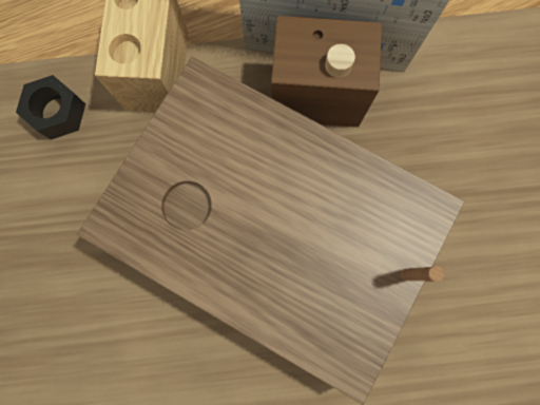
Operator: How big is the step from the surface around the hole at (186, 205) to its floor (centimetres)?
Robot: 0.7 centimeters
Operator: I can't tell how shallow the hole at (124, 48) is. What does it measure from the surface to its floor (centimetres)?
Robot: 0.9 centimeters
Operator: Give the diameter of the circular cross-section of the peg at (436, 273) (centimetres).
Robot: 0.7 centimeters
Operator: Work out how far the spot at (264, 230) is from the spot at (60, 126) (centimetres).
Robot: 17.5 centimeters
